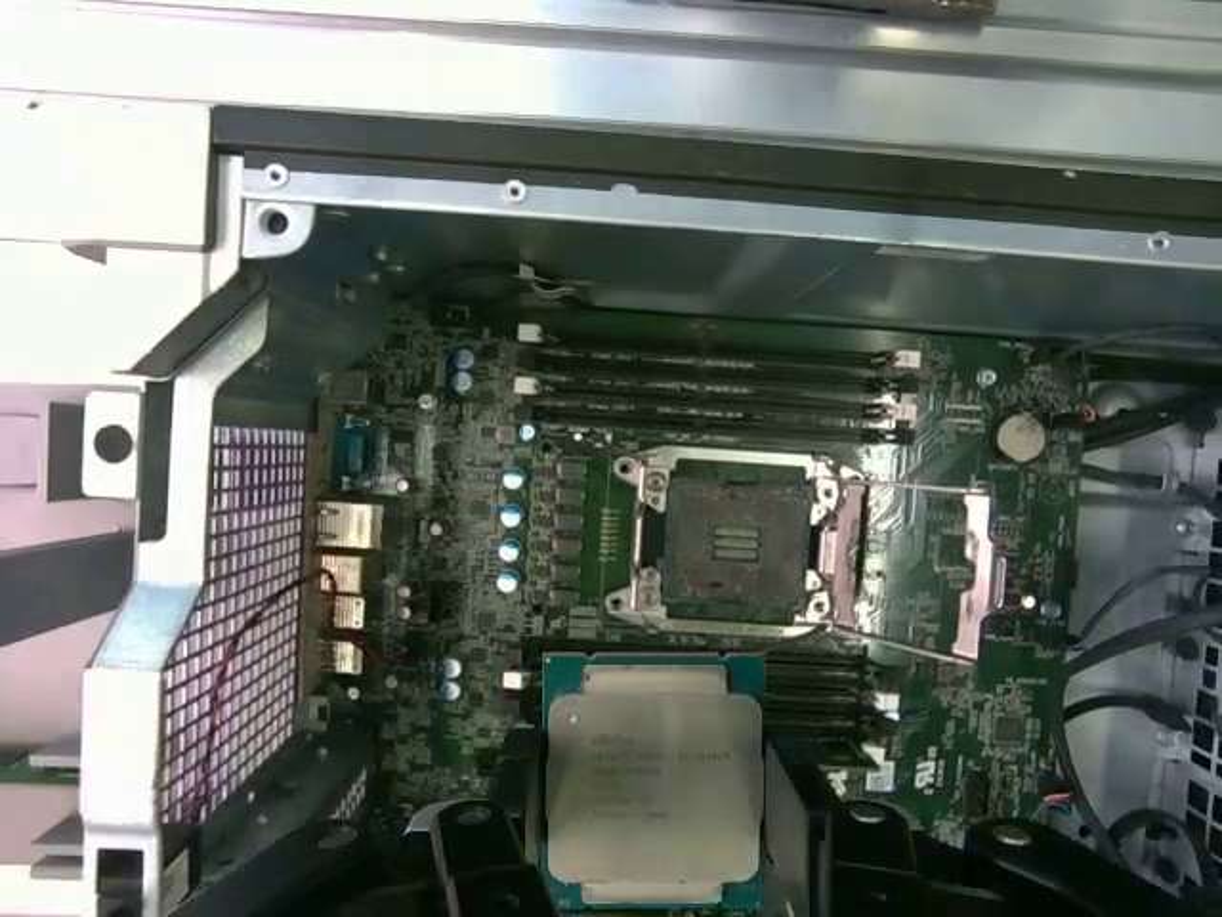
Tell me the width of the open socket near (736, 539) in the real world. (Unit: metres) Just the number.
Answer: 0.074
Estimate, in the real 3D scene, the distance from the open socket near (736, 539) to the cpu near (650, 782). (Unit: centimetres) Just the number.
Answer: 16.9
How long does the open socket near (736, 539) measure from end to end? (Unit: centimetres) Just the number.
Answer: 13.3
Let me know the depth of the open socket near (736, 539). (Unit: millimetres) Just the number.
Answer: 310
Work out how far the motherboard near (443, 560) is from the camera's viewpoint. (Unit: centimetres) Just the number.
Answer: 31.2
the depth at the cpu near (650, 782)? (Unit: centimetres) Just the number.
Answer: 15.1
